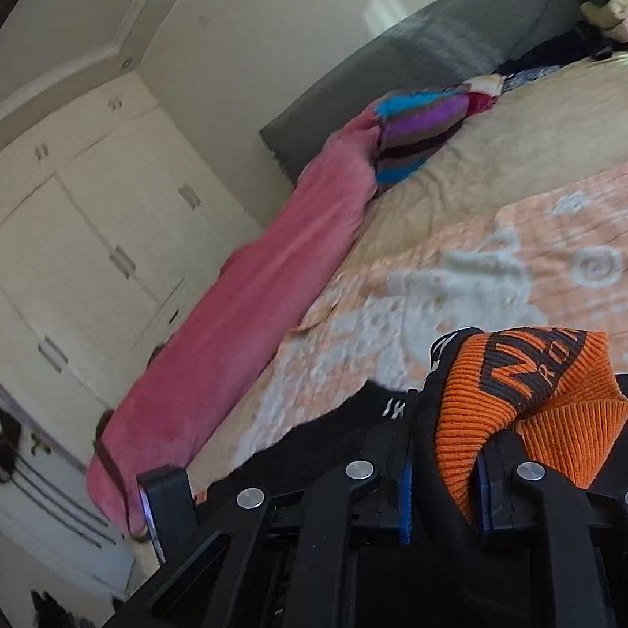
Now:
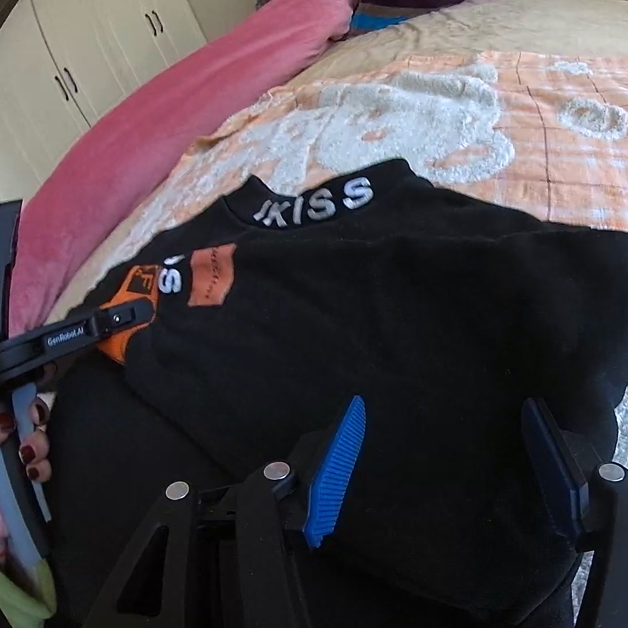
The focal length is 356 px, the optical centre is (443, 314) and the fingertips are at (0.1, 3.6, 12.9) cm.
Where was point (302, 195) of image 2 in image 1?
[413, 391]
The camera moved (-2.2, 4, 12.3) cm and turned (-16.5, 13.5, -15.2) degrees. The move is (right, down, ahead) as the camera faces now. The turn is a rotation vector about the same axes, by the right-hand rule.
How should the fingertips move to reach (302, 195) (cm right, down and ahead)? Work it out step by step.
Match in image 1: (413, 391)
Lens distortion: too large to triangulate
Depth by eye ≈ 20.8 cm
Right of the camera ≈ -9.2 cm
Down from the camera ≈ -7.7 cm
Offset = (right, down, depth) - fingertips = (-9.2, -7.7, 20.8) - (0.1, 3.6, 12.9) = (-9.3, -11.3, 7.9) cm
Between the fingers? no
